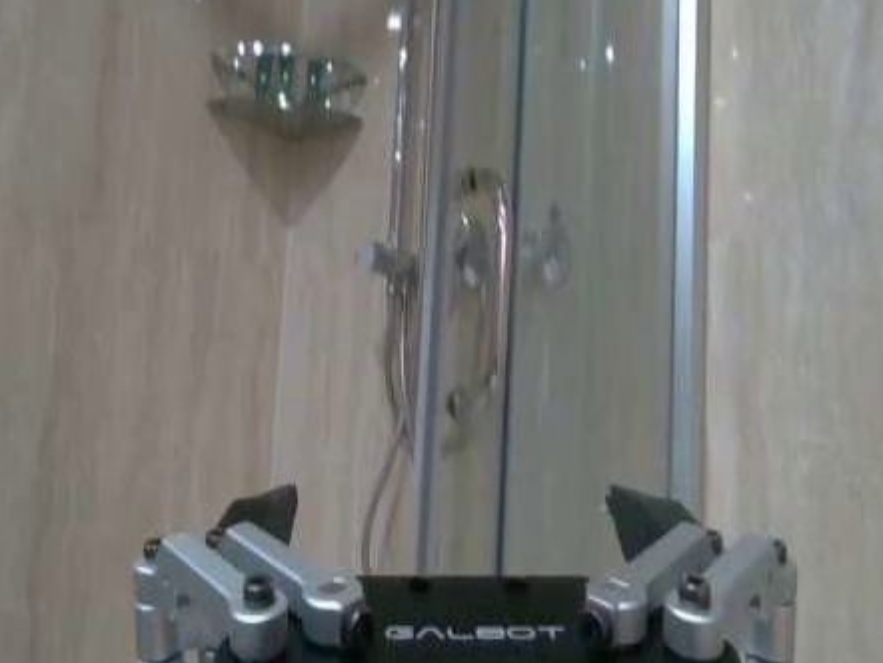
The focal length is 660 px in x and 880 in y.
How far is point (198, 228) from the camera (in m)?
1.260
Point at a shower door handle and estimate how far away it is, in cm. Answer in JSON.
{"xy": [478, 282], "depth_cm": 54.4}
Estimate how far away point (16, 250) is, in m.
1.031
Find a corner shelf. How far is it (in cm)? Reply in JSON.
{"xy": [288, 86], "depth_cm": 130.6}
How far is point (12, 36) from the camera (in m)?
1.032
